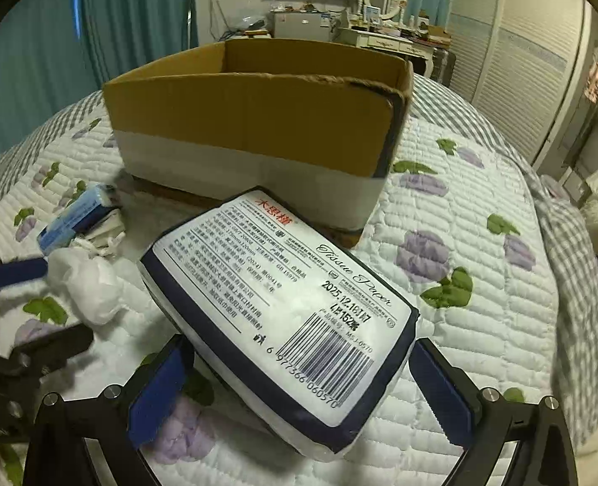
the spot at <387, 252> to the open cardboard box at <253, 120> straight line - 12.4 cm
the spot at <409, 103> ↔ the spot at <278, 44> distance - 22.0 cm
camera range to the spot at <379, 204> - 20.6 cm
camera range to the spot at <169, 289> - 9.0 cm
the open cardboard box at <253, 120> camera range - 12.1 cm
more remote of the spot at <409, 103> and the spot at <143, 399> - The spot at <409, 103>
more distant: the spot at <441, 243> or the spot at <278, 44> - The spot at <278, 44>
